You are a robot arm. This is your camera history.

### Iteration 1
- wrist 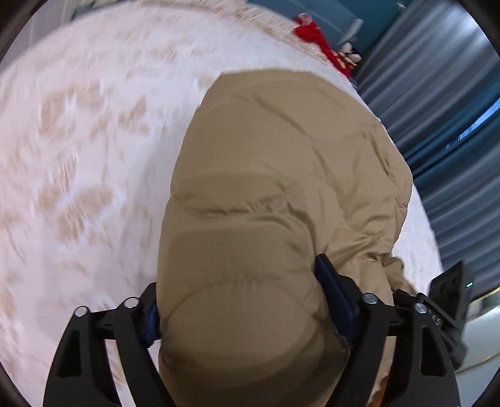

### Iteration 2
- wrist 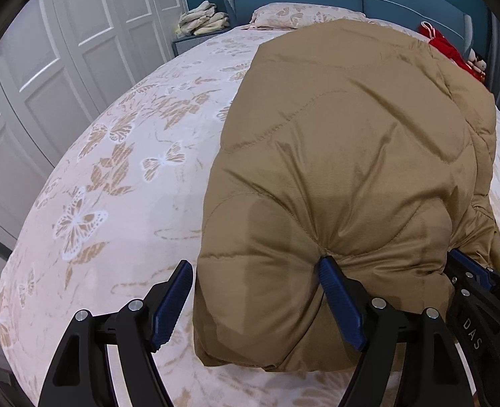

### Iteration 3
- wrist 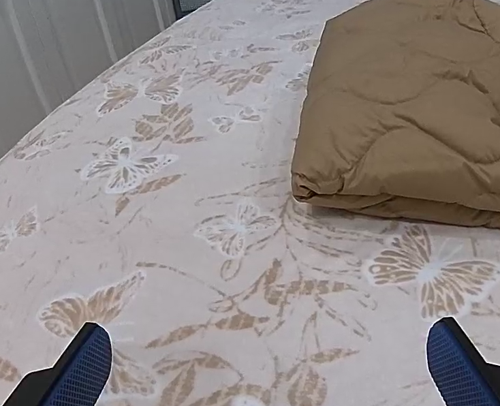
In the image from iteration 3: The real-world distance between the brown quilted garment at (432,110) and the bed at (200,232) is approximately 22.8 cm.
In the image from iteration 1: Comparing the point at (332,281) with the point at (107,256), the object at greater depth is the point at (107,256).
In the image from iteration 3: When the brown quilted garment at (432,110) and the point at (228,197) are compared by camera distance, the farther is the point at (228,197).
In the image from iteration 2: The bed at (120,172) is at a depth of 24.4 cm.
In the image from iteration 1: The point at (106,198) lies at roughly 14.5 cm from the camera.
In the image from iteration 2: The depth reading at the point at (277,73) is 13.2 cm.
